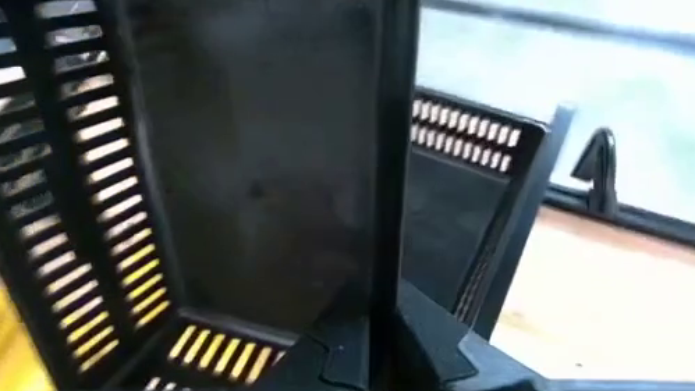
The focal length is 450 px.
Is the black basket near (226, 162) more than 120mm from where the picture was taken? yes
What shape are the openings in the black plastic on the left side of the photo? They are narrow, elongated slots.
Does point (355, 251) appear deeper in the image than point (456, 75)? no
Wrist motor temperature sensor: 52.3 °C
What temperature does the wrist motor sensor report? 52.3 °C
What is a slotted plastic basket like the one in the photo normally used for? It is normally used for storing or carrying items.
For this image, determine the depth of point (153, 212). about 183mm
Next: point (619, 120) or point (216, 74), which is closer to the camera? point (216, 74)
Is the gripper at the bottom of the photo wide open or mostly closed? Mostly closed
